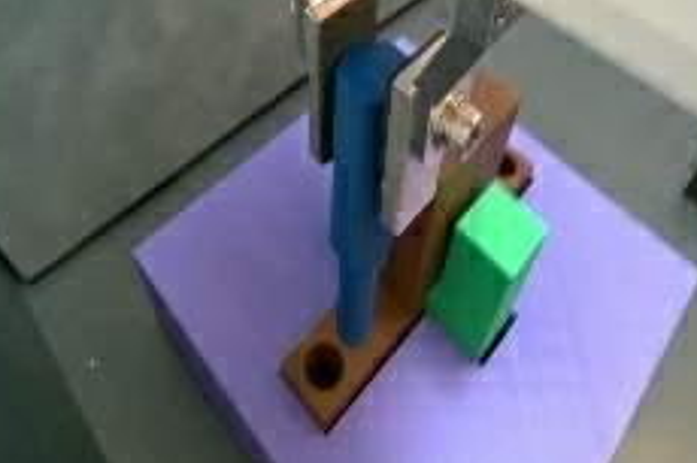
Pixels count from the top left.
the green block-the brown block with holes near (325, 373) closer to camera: the green block
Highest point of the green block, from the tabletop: 4.2 in
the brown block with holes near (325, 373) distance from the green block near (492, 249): 3.8 in
